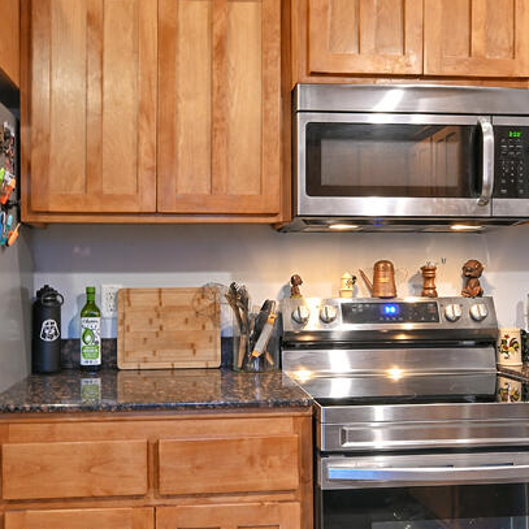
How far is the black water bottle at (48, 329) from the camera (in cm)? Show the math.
Endpoints: (47, 284), (47, 373)
Physical size: about 29.8 cm
Apparent size = 373 - 284 = 89 px
Focal length: about 620 px
Depth = focal length * physical size / apparent size = 620 * 29.8 / 89 = 207.6 cm
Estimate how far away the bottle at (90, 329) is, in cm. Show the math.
Endpoints: (90, 286), (90, 372)
Physical size: about 29.6 cm
Apparent size = 372 - 286 = 86 px
Depth = focal length * physical size / apparent size = 620 * 29.6 / 86 = 213.4 cm
